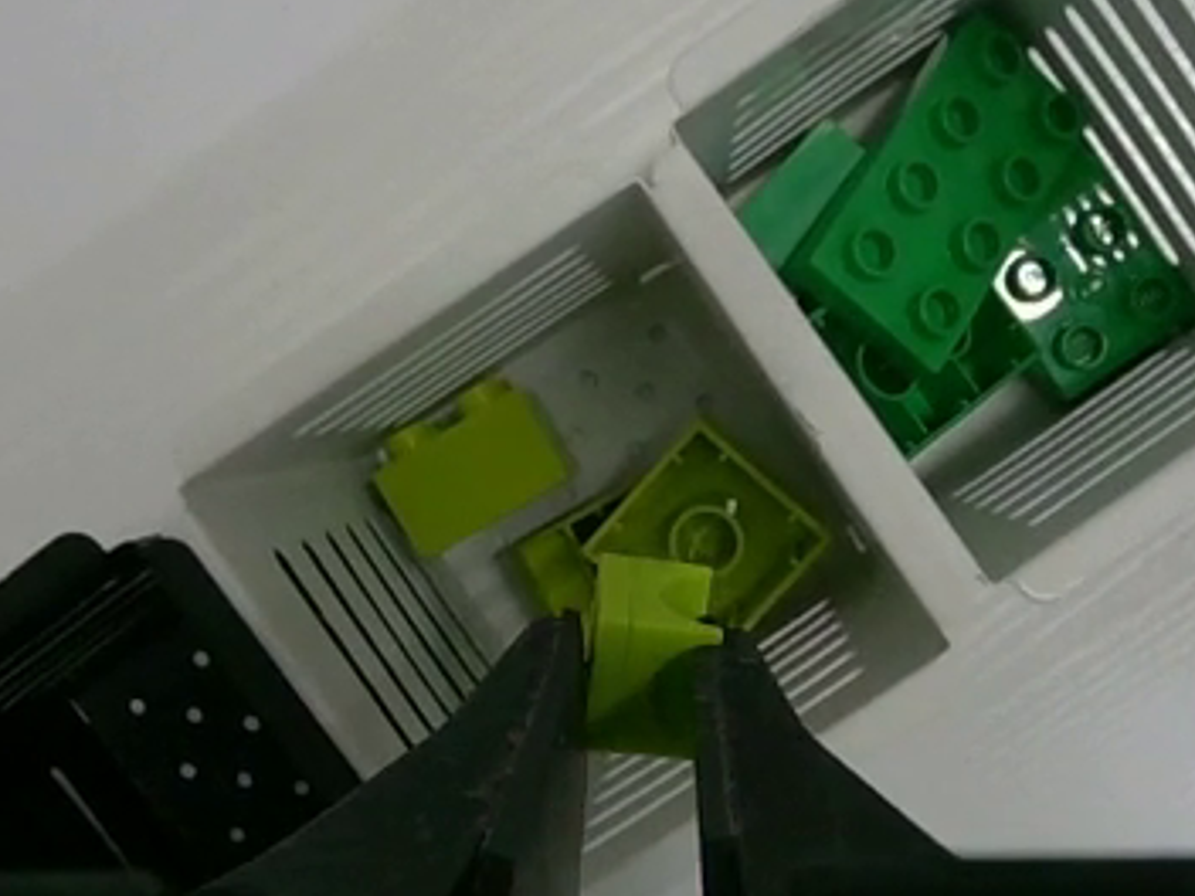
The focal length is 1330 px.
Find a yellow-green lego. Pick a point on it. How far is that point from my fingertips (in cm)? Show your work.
Where the fingertips would meet: pixel (641, 649), depth ≈ 14.9 cm
Yellow-green lego: pixel (460, 473), depth ≈ 24.6 cm
Ahead = object depth - fingertip depth = 24.6 - 14.9 = 9.7 cm
Right of the fingertips ≈ -3.8 cm
Down from the fingertips ≈ -2.0 cm
Distance = √(ahead² + right² + down²) = √(9.7² + (-3.8)² + (-2.0)²) = 10.6 cm
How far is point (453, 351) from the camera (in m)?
0.211
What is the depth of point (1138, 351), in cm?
25.8
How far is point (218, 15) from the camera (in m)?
0.274
